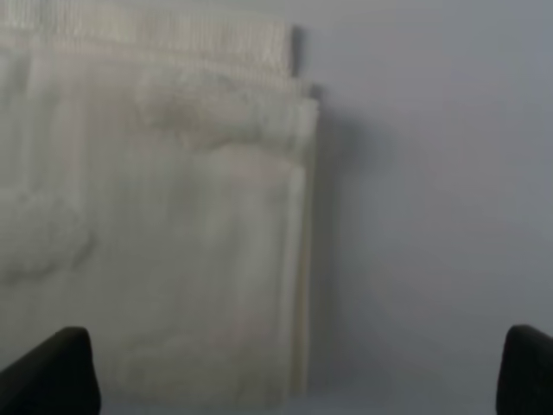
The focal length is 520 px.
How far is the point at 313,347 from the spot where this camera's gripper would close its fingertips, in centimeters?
7.6

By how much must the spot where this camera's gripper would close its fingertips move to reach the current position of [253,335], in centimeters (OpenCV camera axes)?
(-1.1, 1.6, 6.9)

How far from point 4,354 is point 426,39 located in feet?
0.600

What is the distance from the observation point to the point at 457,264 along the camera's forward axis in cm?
19.9

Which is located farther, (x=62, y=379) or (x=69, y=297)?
(x=69, y=297)

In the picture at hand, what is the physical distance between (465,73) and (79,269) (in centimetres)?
15.5

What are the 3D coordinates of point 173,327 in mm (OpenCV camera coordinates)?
(-37, 41, 184)

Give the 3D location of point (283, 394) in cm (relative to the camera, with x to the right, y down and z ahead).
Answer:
(0.2, 6.7, 19.2)

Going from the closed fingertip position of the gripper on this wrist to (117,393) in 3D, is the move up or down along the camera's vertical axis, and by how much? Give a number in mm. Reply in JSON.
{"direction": "down", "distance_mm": 33}

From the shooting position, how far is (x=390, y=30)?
7.57 inches

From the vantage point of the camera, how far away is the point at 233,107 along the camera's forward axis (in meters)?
0.171

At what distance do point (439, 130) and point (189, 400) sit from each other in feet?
0.436

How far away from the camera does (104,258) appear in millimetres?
180

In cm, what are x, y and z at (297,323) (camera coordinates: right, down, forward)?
(0.7, 4.1, 19.1)

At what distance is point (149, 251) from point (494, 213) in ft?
0.420

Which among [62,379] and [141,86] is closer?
[62,379]

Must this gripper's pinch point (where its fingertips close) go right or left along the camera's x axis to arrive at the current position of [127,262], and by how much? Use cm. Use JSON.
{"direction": "left", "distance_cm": 5.4}

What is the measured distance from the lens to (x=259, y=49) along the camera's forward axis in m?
0.185

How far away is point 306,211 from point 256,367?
2.31 inches

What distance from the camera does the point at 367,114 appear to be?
0.630ft

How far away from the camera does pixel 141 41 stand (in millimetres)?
180

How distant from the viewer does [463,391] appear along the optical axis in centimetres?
20.2

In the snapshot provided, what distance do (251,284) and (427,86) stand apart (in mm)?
97

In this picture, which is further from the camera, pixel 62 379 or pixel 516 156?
pixel 516 156

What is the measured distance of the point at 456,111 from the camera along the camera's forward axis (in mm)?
197
